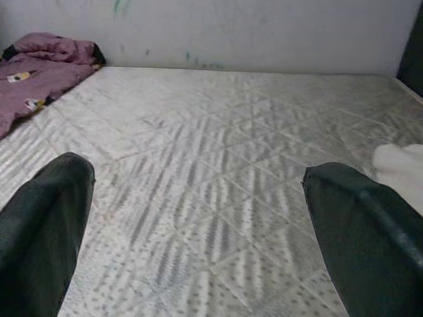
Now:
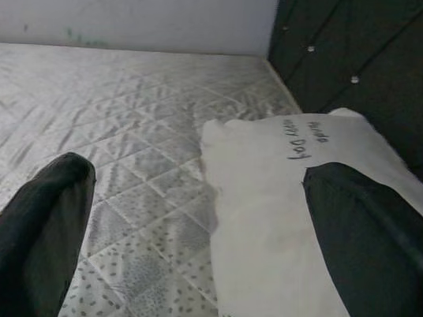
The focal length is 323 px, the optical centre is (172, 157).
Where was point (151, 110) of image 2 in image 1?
[295, 132]
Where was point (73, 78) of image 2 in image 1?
[204, 99]
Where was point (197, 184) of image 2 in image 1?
hidden
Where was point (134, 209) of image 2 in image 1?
hidden
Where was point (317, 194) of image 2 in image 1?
on the gripper
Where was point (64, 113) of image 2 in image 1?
[211, 134]
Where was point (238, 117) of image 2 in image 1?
[392, 140]
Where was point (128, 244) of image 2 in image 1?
hidden
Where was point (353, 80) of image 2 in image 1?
out of view
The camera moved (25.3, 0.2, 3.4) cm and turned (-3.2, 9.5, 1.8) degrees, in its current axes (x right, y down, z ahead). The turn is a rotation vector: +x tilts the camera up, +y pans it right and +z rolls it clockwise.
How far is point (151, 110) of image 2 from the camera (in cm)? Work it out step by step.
In image 1: (295, 132)
Lens distortion: small
Corrected for the turn = (295, 132) rotated by (3.2, -9.5, -1.8) degrees = (236, 112)
Parallax in x = 236 - 151 = 85 px
Pixels from centre = 236 - 172 = 64 px
Depth = (focal length * move right - pixels from centre * move ahead) / parallax = (323 * 25.3 - 64 * 3.4) / 85 = (8171.9 - 217.6) / 85 = 7954.3 / 85 = 93.6 cm
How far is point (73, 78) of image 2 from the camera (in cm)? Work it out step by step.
In image 1: (204, 99)
Lens distortion: small
Corrected for the turn = (204, 99) rotated by (3.2, -9.5, -1.8) degrees = (148, 80)
Parallax in x = 148 - 73 = 75 px
Pixels from centre = 148 - 172 = -24 px
Depth = (focal length * move right - pixels from centre * move ahead) / parallax = (323 * 25.3 - (-24) * 3.4) / 75 = (8171.9 - (-81.6)) / 75 = 8253.5 / 75 = 110.0 cm
